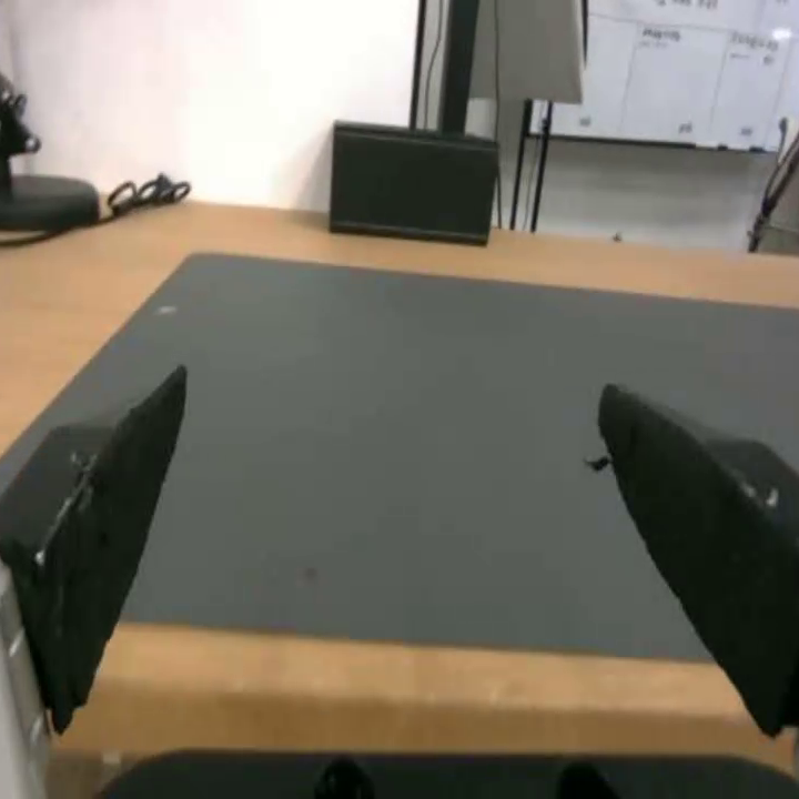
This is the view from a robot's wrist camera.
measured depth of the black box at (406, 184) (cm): 65.3
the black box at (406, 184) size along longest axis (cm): 19.6
